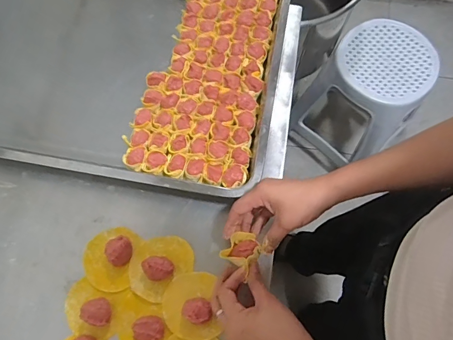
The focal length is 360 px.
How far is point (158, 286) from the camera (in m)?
0.460
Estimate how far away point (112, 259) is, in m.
0.470
